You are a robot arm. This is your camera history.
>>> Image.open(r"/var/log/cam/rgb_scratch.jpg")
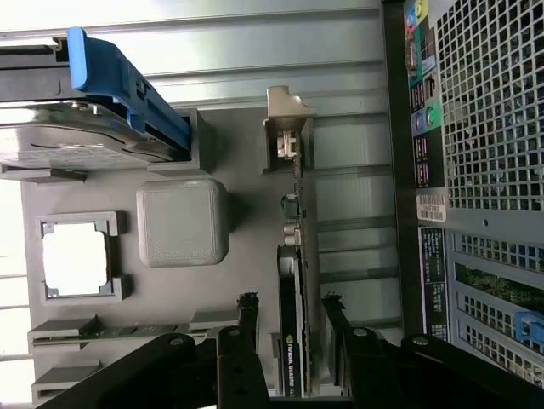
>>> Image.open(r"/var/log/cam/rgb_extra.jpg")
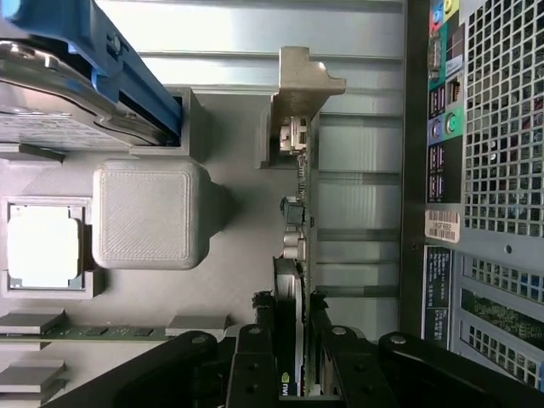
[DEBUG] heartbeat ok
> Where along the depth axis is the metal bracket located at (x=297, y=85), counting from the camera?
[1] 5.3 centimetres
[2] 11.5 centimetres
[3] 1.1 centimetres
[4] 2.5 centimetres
2
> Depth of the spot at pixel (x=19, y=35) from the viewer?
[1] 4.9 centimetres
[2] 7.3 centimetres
2
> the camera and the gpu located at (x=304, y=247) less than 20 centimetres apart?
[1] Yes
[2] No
1
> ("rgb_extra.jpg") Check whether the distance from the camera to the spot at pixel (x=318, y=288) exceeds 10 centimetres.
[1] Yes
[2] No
1
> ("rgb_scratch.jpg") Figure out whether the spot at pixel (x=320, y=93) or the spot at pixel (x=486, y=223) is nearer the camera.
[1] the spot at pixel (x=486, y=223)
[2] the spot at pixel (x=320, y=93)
1
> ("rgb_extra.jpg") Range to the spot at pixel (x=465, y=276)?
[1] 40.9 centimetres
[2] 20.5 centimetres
2
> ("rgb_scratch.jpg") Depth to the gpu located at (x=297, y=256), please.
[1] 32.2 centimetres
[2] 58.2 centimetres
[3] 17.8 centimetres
3
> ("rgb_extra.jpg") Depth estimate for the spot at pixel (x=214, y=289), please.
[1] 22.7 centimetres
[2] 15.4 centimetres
1
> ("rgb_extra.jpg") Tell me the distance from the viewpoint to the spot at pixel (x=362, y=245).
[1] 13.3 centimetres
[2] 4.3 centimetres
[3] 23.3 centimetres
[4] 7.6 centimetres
3
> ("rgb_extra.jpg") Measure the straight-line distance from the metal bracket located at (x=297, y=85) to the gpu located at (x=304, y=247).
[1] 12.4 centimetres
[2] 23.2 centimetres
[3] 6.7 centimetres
3
